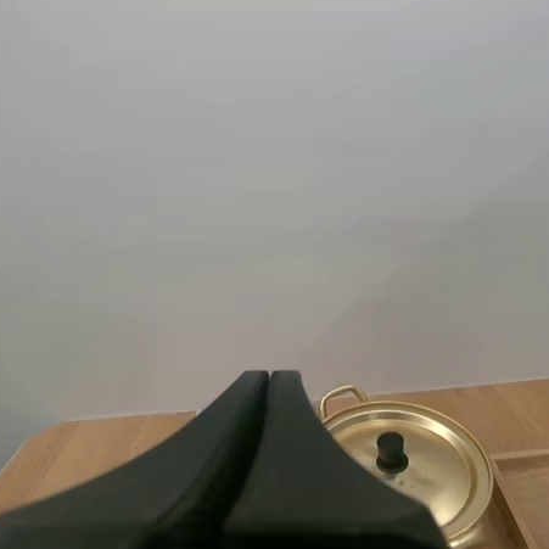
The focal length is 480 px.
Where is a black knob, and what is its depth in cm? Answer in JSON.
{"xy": [392, 459], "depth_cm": 39.9}
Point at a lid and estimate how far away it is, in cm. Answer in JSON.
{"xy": [419, 451], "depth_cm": 42.7}
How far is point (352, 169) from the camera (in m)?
0.511
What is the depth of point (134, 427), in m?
0.599
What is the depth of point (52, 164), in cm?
49.2
